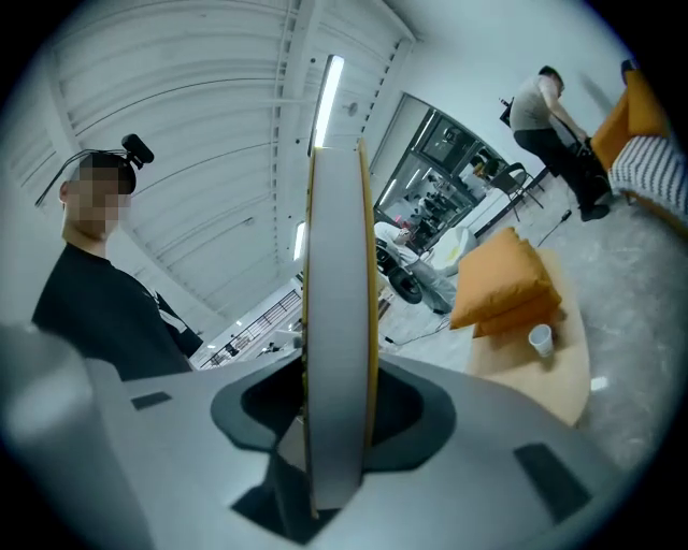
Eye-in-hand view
Operator: Distance of pixel [286, 266] from camera < 2.7 metres? Return a boolean.
Robot: false
Operator: Is pixel [191, 283] out past 4.1 metres from the camera? Return a boolean.
Robot: false
Operator: Can you tell me whether pixel [385, 291] or pixel [404, 152] is closer to the camera?
Robot: pixel [404, 152]
Operator: Taking depth into account, what's the distance between pixel [306, 162] and pixel [251, 204] in meters? Number only.
Robot: 1.00
